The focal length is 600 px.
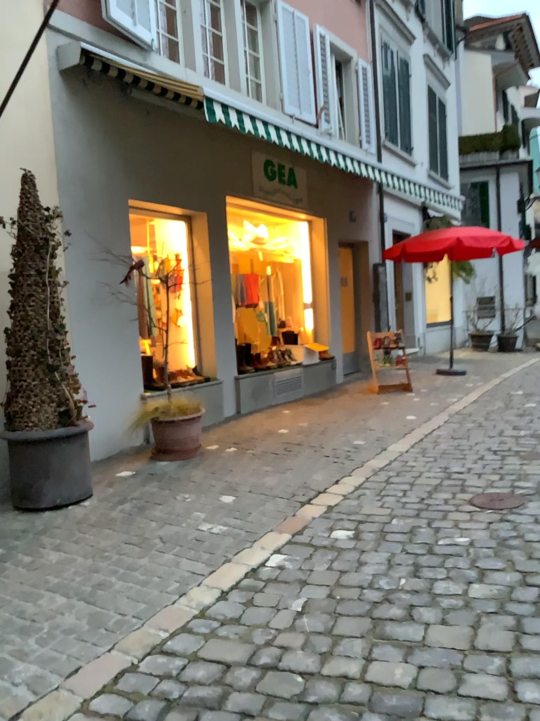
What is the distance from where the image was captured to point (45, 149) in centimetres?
445

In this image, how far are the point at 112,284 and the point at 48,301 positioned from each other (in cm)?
101

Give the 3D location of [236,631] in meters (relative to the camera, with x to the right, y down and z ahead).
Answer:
(-0.13, 1.11, 2.39)

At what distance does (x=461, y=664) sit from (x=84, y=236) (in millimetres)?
3937

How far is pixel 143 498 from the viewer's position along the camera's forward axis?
12.9 ft

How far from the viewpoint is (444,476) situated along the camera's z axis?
4.06m

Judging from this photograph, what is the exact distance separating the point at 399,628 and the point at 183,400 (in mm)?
2959

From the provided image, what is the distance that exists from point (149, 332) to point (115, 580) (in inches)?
91.0

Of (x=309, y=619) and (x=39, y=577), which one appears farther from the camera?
(x=39, y=577)

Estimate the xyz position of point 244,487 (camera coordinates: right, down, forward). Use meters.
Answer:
(-0.16, 0.92, 4.07)

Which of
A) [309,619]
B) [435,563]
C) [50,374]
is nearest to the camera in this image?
[309,619]

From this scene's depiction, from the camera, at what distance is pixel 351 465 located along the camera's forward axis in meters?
4.46

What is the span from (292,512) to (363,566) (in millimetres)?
839

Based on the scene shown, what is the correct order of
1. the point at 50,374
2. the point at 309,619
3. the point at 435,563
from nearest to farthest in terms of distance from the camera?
the point at 309,619, the point at 435,563, the point at 50,374

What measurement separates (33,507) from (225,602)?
1789 mm

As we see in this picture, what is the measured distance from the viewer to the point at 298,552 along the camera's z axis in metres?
3.07

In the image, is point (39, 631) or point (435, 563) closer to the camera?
point (39, 631)

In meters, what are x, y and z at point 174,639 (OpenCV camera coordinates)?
(-0.37, 1.14, 2.37)

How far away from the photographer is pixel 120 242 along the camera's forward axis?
486 centimetres

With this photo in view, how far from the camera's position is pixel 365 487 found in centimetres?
401

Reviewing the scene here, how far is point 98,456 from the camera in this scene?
16.4ft

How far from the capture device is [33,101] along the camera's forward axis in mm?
4355
